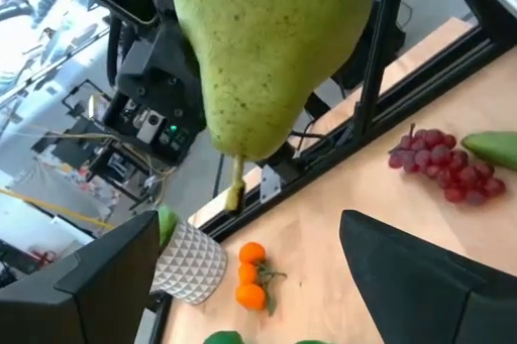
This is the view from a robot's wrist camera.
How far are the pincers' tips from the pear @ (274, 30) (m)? 0.061 metres
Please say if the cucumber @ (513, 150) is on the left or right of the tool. right
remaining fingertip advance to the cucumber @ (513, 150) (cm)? 20.3 centimetres
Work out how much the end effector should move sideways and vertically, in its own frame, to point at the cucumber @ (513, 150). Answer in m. right by 0.268 metres, down by 0.038 metres
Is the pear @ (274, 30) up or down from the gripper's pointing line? up
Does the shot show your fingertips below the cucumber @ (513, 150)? yes
